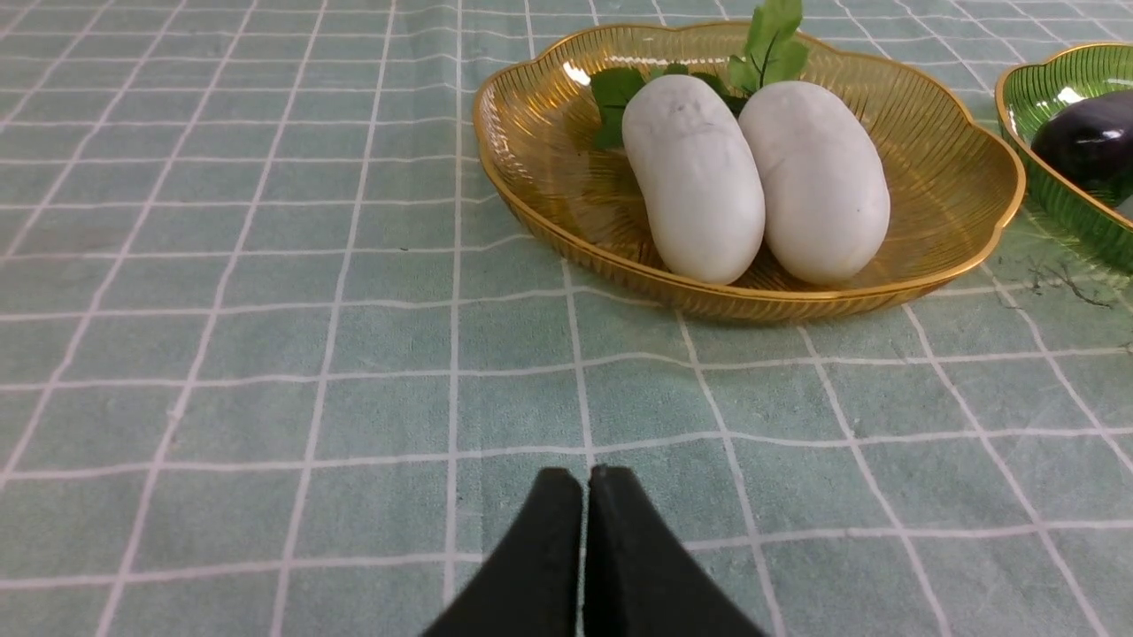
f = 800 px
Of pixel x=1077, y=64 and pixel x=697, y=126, pixel x=697, y=126 is higher.
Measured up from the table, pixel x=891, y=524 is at 0 mm.
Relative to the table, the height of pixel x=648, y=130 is 47 mm.
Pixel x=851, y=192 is 48 mm above the table.
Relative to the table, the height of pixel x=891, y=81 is 33 mm.
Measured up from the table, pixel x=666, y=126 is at 53 mm.
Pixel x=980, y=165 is 27 mm above the table.
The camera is 215 mm above the table.
